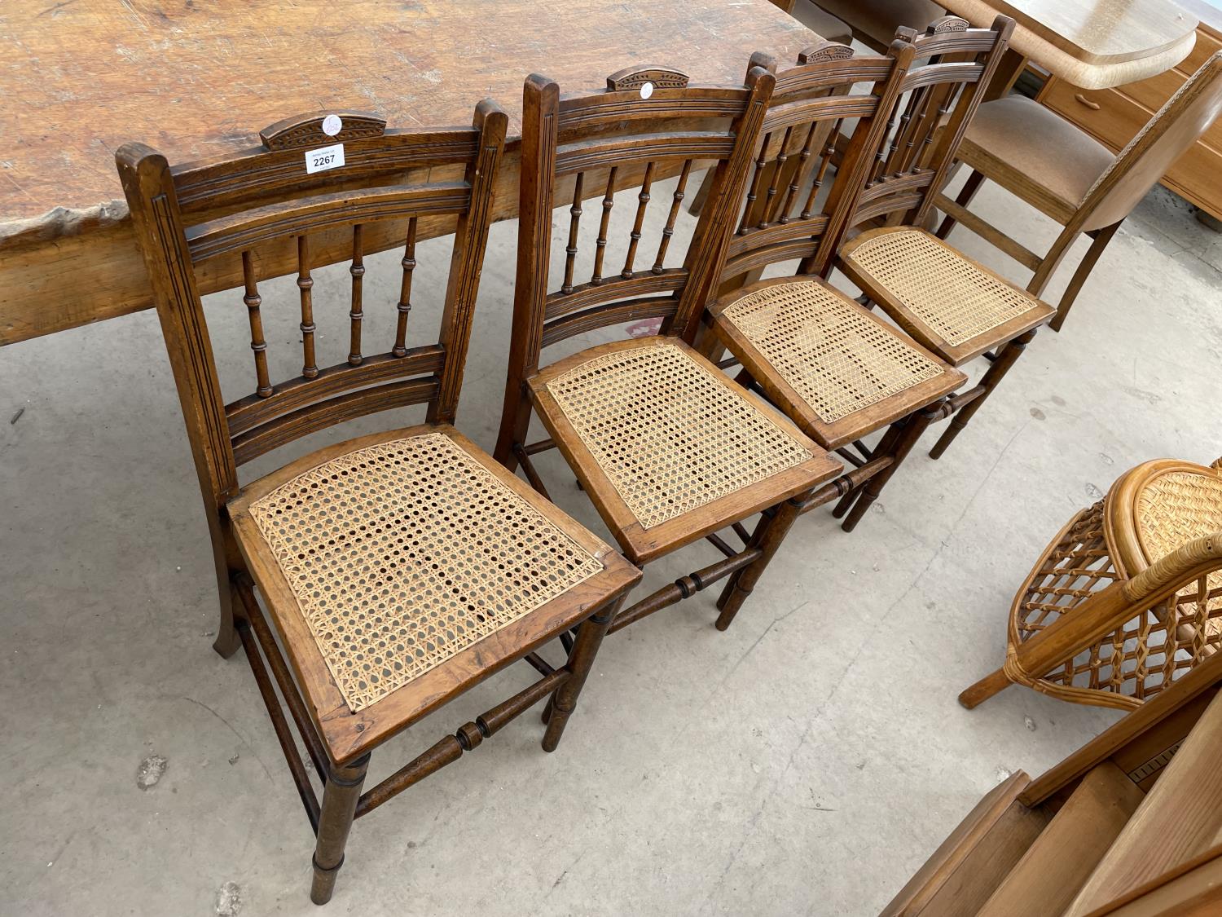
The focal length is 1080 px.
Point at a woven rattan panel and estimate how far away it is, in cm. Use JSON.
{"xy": [410, 557], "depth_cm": 118.4}
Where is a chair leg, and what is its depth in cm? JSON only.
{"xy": [578, 674], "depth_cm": 136.3}
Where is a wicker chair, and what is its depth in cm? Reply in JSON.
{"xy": [373, 505], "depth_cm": 121.7}
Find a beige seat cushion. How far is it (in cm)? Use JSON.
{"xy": [1034, 151], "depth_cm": 229.0}
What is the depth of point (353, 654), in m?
1.092
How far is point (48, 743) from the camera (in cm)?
134.3
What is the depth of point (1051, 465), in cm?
216.9
